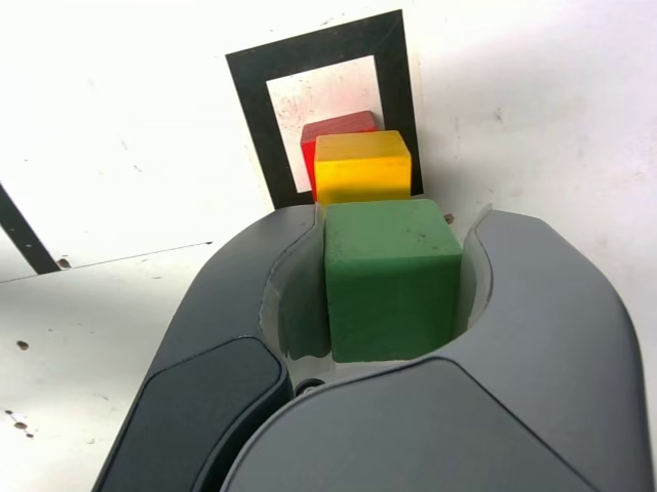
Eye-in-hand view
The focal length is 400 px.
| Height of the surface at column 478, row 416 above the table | 21 centimeters |
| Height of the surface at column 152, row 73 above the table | 0 centimeters |
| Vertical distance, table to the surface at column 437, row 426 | 21 centimeters |
